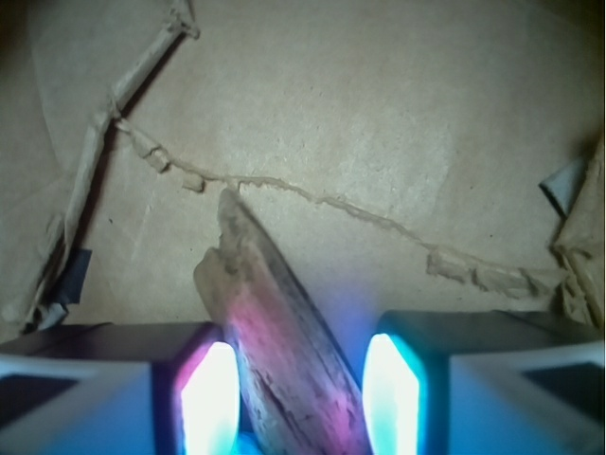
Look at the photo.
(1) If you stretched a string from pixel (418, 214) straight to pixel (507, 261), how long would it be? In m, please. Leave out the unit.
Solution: 0.021
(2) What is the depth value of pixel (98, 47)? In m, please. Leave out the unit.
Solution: 0.082
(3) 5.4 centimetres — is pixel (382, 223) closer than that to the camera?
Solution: no
